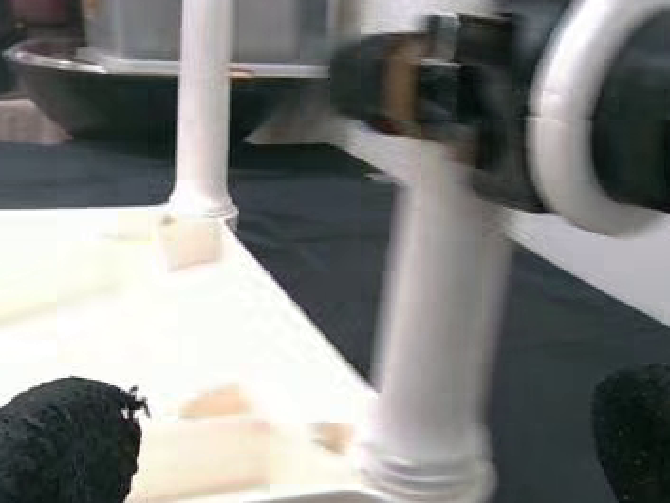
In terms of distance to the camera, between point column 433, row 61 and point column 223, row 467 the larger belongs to point column 223, row 467.
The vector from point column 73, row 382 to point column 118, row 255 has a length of 35.4 cm.
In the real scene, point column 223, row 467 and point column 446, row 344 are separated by 9.0 cm, point to point.
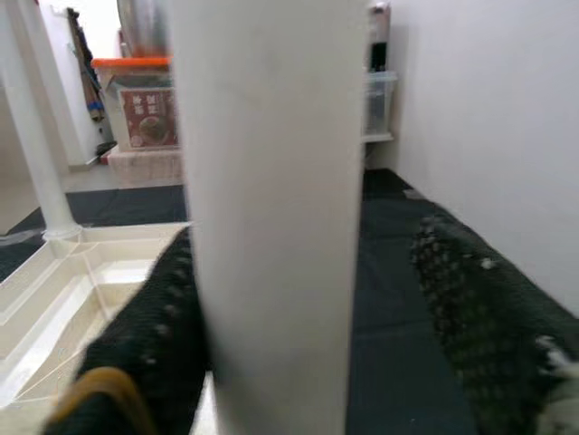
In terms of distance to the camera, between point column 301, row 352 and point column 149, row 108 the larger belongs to point column 149, row 108.
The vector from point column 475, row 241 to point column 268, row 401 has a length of 5.5 cm.
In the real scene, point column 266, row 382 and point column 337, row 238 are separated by 3.2 cm, point to point.
